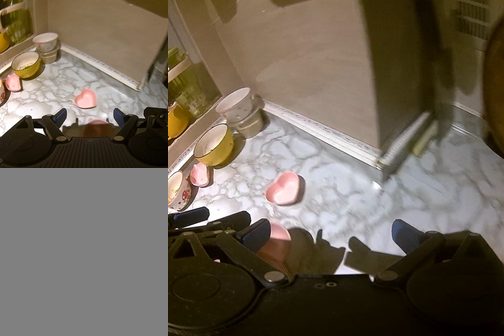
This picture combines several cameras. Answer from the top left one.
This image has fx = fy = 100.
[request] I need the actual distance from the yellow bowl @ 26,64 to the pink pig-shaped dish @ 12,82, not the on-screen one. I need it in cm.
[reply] 10.9
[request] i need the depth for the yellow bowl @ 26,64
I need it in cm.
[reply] 40.4
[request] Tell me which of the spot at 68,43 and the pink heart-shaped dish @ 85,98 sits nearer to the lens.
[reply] pink heart-shaped dish @ 85,98
